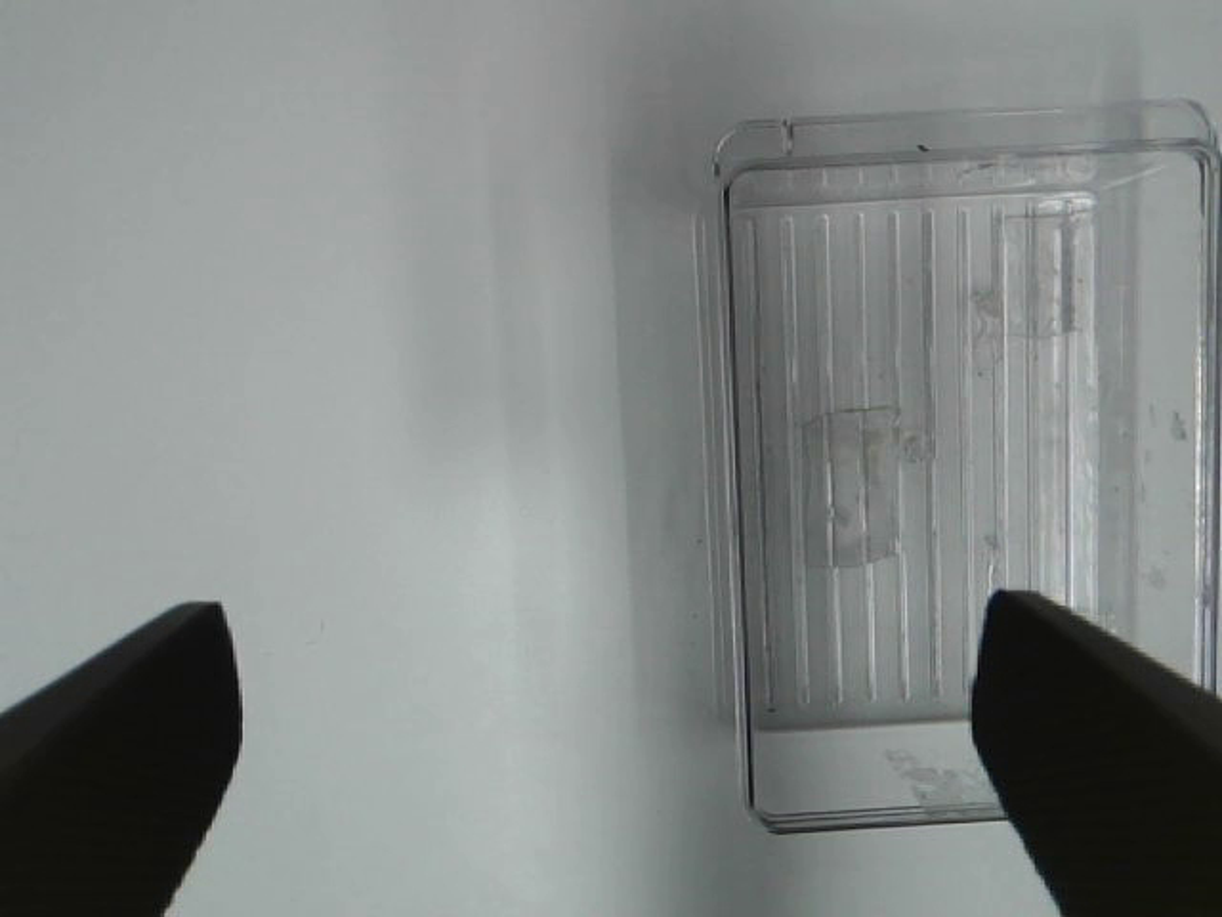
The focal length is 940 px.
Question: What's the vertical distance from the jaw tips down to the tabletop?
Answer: 188 millimetres

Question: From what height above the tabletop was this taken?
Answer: 305 millimetres

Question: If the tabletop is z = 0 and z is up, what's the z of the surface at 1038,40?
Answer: 0 millimetres

